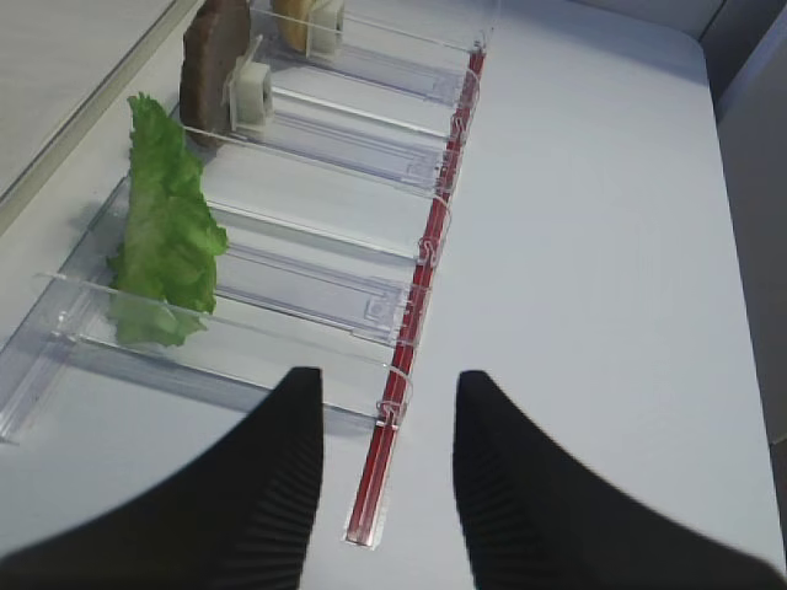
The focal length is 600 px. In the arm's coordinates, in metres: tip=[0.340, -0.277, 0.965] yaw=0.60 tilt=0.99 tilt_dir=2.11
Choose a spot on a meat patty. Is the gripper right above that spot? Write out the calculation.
Meat patty: pixel (212, 68)
Spot straight below the gripper: (360, 557)
Gap right in the picture ≈ -0.091 m
Gap up in the picture ≈ 0.232 m
Picture right, in the arm's axes = (cos(yaw), sin(yaw)) = (cos(0.60), sin(0.60)) = (0.825, 0.565)
Picture up, in the arm's axes = (-sin(yaw), cos(yaw)) = (-0.565, 0.825)
Move = gap right · picture right + gap up · picture up = -0.091 · (0.825, 0.565) + 0.232 · (-0.565, 0.825) = (-0.206, 0.140) m
New position = tip + move = (0.340, -0.277) + (-0.206, 0.140) = (0.134, -0.137) m
Distance to move = √((-0.206)² + 0.140²) = 0.249 m
Lined up (within 0.02 m)? 0.249 ≥ 0.02, so no
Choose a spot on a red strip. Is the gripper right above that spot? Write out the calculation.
Red strip: pixel (424, 272)
Spot straight below the gripper: (360, 557)
Gap right in the picture ≈ 0.034 m
Gap up in the picture ≈ 0.156 m
Picture right, in the arm's axes = (cos(yaw), sin(yaw)) = (cos(0.60), sin(0.60)) = (0.825, 0.565)
Picture up, in the arm's axes = (-sin(yaw), cos(yaw)) = (-0.565, 0.825)
Move = gap right · picture right + gap up · picture up = 0.034 · (0.825, 0.565) + 0.156 · (-0.565, 0.825) = (-0.060, 0.148) m
New position = tip + move = (0.340, -0.277) + (-0.060, 0.148) = (0.280, -0.129) m
Distance to move = √((-0.060)² + 0.148²) = 0.160 m
Lined up (within 0.02 m)? 0.160 ≥ 0.02, so no
